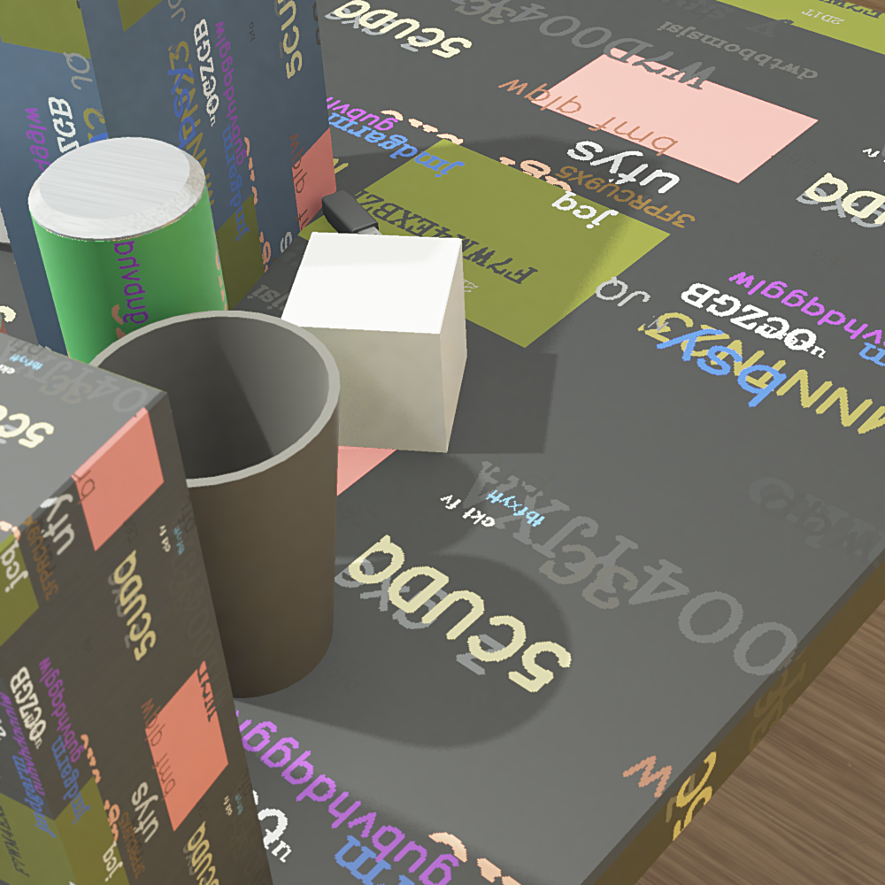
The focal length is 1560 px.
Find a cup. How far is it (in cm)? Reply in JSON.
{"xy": [265, 508], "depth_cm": 42.5}
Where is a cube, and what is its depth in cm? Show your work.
Pixel: (388, 333)
Opposite edges: (369, 447), (378, 236)
Size in pixels = sqrt((378 - 369)**2 + (447 - 236)**2) = 211 px
Real size ~ 7.8 cm
Distance = focal length * real size / size in pixels = 1560 * 7.8 / 211 = 57.7 cm
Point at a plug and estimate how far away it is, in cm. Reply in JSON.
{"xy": [348, 215], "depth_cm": 66.7}
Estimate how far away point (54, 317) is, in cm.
60.1
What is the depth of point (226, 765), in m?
0.39
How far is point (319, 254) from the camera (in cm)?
56.8
